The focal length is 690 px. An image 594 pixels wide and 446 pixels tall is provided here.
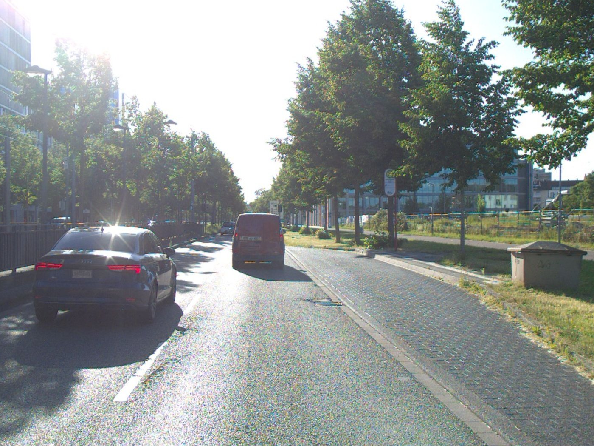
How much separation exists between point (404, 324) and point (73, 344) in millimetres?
4773

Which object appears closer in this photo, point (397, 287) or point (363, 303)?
point (363, 303)

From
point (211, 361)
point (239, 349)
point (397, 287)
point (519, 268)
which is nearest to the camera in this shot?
point (211, 361)

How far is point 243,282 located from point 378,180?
18115mm

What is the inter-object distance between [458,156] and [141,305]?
47.1 ft

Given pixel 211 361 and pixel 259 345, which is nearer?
pixel 211 361

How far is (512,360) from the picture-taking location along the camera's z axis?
755cm

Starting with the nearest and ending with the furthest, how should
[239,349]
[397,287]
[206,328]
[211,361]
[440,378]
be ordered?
1. [440,378]
2. [211,361]
3. [239,349]
4. [206,328]
5. [397,287]

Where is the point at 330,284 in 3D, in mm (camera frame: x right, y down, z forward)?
(841, 1452, 17045)

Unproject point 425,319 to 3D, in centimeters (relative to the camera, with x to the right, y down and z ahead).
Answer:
(201, 143, 1081)

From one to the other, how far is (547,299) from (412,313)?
89.0 inches

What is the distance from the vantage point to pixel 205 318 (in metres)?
10.9

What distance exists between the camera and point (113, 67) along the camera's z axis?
21.6 metres

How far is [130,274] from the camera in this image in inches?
364

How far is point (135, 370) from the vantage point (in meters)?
6.99

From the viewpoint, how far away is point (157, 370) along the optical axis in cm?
701

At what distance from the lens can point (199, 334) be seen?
30.6 feet

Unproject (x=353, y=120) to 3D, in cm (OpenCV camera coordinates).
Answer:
(251, -428, 3033)

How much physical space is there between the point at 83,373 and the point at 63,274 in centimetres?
245

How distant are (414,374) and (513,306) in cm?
469

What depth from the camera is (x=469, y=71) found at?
20.8 metres

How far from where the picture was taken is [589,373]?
6.77 meters

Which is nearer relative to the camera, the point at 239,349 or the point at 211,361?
the point at 211,361
